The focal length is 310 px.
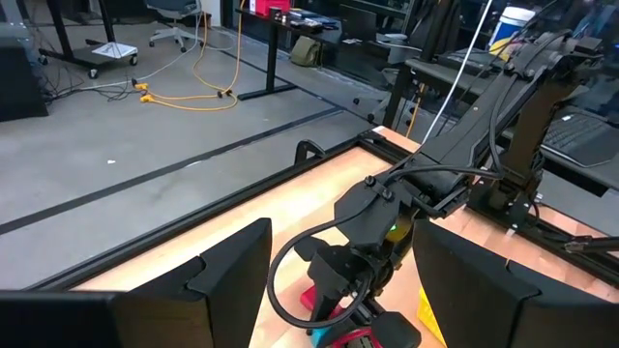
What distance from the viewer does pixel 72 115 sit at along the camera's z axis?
2.447 meters

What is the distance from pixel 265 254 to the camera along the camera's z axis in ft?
0.313

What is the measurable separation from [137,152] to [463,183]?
91.90 inches

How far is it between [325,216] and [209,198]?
144.3 centimetres

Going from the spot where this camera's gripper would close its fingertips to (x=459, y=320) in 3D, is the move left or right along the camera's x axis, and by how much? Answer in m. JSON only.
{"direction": "right", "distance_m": 0.027}

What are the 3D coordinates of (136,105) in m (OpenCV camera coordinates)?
(-1.549, -0.628, 2.741)

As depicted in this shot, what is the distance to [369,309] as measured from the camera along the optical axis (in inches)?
14.26

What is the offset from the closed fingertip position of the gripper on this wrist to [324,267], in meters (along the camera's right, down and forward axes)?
(0.003, 0.079, 0.231)

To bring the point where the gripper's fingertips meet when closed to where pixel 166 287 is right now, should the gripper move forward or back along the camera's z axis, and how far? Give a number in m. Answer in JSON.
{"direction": "back", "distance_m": 0.050}

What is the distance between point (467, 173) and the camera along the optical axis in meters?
0.315

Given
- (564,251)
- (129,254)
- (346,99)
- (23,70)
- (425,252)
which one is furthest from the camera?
(346,99)

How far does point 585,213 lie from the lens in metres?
2.474

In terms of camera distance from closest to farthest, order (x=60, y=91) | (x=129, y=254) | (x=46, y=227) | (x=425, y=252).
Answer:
(x=425, y=252) → (x=129, y=254) → (x=46, y=227) → (x=60, y=91)

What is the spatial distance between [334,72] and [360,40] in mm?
1979

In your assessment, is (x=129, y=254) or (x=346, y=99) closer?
(x=129, y=254)

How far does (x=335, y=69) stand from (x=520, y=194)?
13.070 ft

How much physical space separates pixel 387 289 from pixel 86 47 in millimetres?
4213

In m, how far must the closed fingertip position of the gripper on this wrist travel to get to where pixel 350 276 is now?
0.234

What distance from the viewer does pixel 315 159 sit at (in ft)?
2.515

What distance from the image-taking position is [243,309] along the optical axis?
78 millimetres

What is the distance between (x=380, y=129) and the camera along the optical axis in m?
0.995

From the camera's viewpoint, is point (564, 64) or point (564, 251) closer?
point (564, 64)

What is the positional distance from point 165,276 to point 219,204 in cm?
53.6

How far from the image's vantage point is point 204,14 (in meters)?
4.812

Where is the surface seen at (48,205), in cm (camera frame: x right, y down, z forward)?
(-142.5, 15.3, 167.3)

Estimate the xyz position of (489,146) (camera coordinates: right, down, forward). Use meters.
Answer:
(0.198, -0.034, 0.347)
